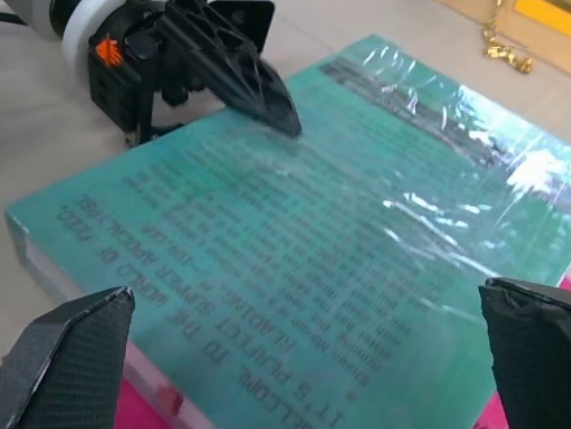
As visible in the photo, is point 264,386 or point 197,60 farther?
point 197,60

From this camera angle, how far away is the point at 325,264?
18.3 cm

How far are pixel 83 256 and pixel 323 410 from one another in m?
0.09

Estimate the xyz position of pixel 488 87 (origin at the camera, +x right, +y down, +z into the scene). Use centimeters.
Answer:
(16.5, -10.3, 42.8)

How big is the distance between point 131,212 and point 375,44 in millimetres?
194

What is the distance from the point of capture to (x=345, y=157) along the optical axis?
0.23m

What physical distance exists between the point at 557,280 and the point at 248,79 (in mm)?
153

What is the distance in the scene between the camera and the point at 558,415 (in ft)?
0.26

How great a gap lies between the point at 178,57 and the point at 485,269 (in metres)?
0.17

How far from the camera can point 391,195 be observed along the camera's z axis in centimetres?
21.8

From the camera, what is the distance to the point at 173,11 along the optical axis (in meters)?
0.23

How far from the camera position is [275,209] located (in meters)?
0.20

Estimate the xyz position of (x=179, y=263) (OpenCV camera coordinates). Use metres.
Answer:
(-0.036, 0.016, 0.170)

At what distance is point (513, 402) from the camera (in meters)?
0.09

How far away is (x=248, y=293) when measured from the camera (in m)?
0.17

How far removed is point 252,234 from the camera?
7.35 inches

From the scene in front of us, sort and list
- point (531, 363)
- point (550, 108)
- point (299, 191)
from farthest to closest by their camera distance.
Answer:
point (550, 108) > point (299, 191) > point (531, 363)

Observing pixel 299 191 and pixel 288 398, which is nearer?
pixel 288 398

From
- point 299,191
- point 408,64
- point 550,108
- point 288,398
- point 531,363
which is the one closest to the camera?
point 531,363

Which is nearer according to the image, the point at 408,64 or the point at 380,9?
the point at 408,64

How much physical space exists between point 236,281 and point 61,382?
10.2 cm

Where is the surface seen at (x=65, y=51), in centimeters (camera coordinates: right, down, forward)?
(-11.0, -8.1, 25.2)

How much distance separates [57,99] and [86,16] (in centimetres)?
7.4
